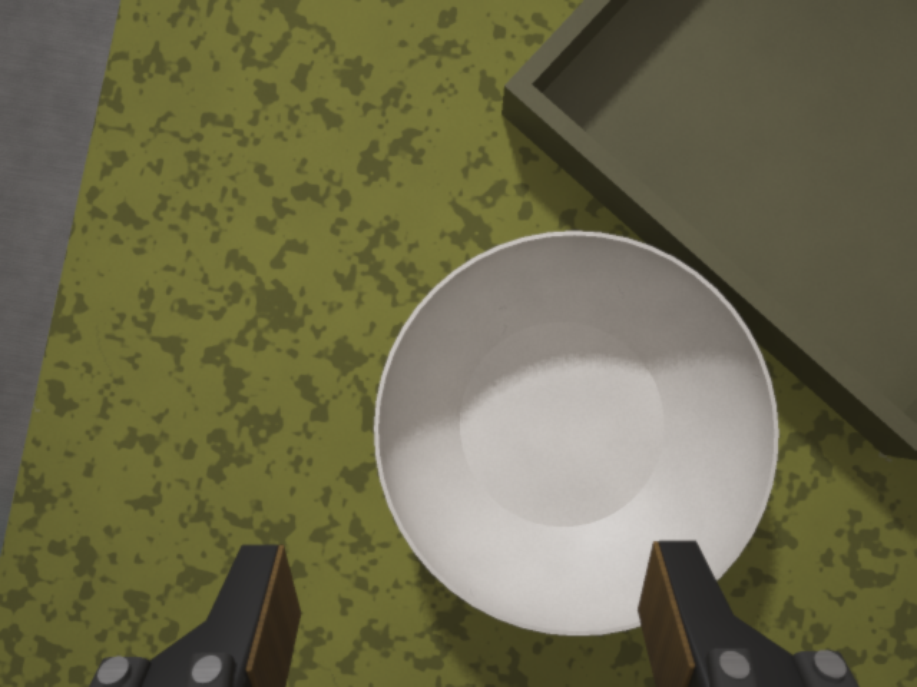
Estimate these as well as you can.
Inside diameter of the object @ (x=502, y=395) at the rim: 3.9 inches
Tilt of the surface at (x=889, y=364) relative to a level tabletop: 0°
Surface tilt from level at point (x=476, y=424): 0°
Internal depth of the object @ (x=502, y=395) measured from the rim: 1.0 inches
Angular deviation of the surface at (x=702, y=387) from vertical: 47°
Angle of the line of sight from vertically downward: 4°
